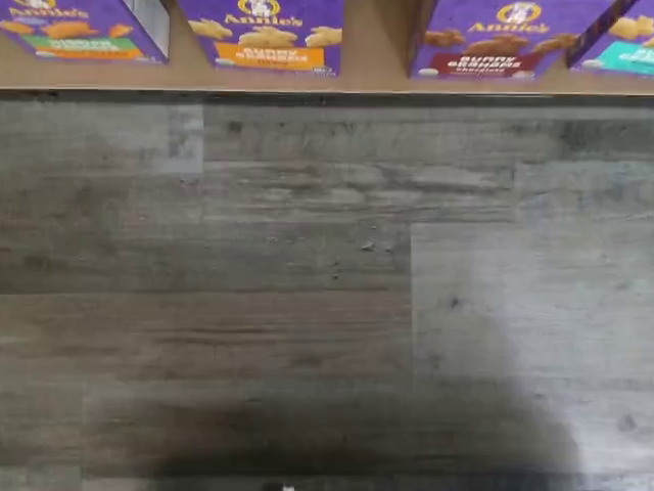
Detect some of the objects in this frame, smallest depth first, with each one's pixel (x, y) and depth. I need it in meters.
1. purple snack box: [460, 39]; 0.559 m
2. purple snack box: [295, 36]; 0.560 m
3. purple snack box: [137, 31]; 0.577 m
4. purple snack box: [621, 41]; 0.593 m

